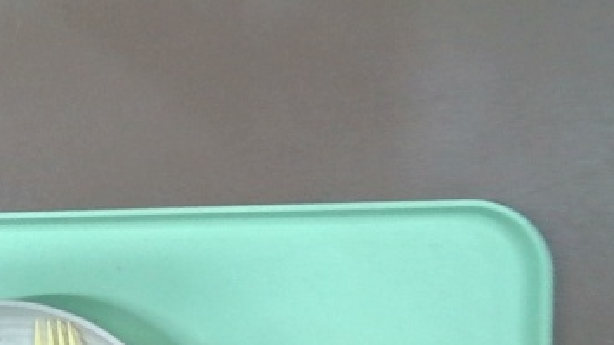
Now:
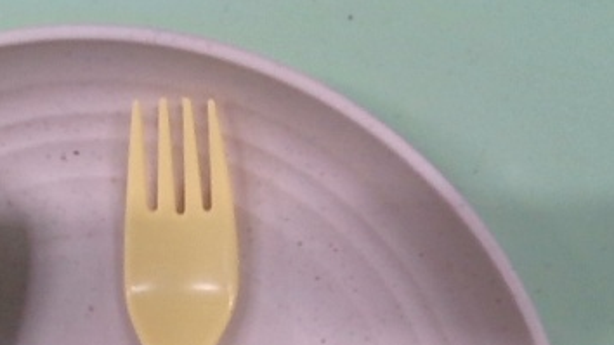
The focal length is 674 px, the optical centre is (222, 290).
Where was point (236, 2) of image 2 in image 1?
[69, 264]
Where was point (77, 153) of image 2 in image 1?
[1, 338]
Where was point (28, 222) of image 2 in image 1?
out of view
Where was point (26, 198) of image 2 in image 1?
out of view
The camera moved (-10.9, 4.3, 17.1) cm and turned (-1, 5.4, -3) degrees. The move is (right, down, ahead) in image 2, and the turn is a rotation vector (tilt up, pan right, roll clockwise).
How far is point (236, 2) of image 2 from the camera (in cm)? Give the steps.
Match in image 1: (69, 264)
Lens distortion: small
With the camera's turn undone = (69, 264) rotated by (1, -5.4, 3) degrees = (2, 241)
Shift in y = 241 - 2 = 239 px
Pixels from centre = 241 - 290 = -49 px
Depth = (focal length * move down - pixels from centre * move ahead) / shift = (674 * 4.3 - (-49) * 17.1) / 239 = (2898.2 - (-837.9)) / 239 = 3736.1 / 239 = 15.6 cm
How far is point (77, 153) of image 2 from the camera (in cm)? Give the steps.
Match in image 1: (1, 338)
Lens distortion: small
With the camera's turn undone = (1, 338) rotated by (1, -5.4, 3) degrees = (-74, 314)
Shift in y = 314 - 153 = 161 px
Pixels from centre = 314 - 290 = 24 px
Depth = (focal length * move down - pixels from centre * move ahead) / shift = (674 * 4.3 - 24 * 17.1) / 161 = (2898.2 - 410.4) / 161 = 2487.8 / 161 = 15.5 cm
